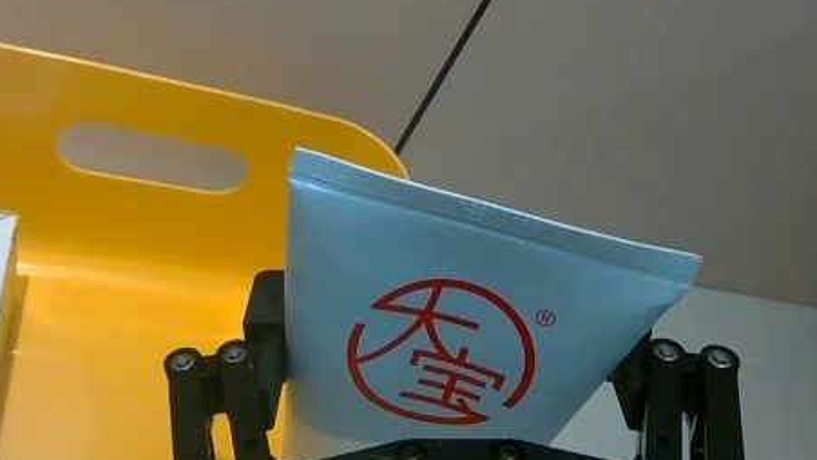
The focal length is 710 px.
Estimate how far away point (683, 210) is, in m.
0.465
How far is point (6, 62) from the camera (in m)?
0.266
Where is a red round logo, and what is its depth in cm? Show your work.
Pixel: (455, 325)
Opposite edges: (346, 352), (533, 352)
Size in pixels = 533 - 346 = 187 px
Physical size ≈ 3.8 cm
Distance from the camera = focal length × physical size / size in pixels = 710 × 3.8 / 187 = 14.4 cm
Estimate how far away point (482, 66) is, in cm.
36.0
